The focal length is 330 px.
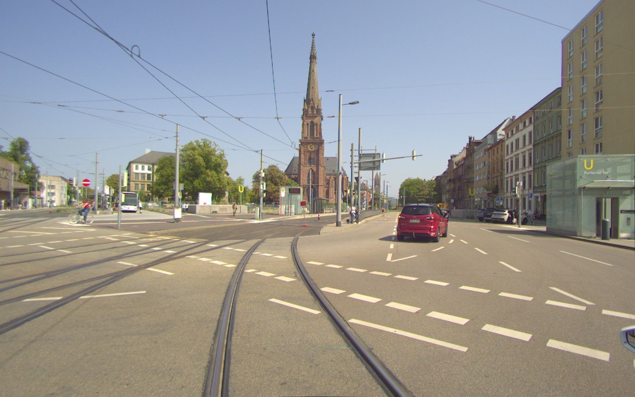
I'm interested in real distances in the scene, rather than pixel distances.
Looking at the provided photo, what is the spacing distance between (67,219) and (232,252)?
61.3 feet

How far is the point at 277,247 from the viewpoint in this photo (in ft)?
34.5

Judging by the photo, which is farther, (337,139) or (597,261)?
(337,139)

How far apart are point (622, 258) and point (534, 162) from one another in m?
48.2

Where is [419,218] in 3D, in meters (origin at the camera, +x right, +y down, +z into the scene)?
(4.03, 0.69, 13.22)

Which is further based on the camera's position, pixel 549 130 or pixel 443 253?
pixel 549 130

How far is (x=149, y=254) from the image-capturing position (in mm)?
8954

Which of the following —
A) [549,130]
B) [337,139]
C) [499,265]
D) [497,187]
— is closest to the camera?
[499,265]

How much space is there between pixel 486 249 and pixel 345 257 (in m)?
4.85

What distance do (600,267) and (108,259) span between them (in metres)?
12.0

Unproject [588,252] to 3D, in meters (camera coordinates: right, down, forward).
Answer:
(8.47, 1.56, 10.28)

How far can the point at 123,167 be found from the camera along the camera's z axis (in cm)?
1945

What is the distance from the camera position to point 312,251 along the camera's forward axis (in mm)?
9704

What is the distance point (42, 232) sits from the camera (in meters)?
13.8

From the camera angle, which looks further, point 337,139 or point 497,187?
point 497,187

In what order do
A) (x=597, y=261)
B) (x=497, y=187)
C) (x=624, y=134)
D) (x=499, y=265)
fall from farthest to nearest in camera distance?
(x=497, y=187) > (x=624, y=134) > (x=597, y=261) > (x=499, y=265)

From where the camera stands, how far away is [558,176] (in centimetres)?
1921

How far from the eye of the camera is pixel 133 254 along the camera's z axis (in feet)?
28.7

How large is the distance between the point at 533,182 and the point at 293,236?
5081 cm

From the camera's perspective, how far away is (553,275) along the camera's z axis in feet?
21.6

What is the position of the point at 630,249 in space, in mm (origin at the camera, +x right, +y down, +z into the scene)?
(10875, 1643, 11396)

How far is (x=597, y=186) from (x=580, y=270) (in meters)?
13.9

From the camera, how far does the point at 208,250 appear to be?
961 centimetres
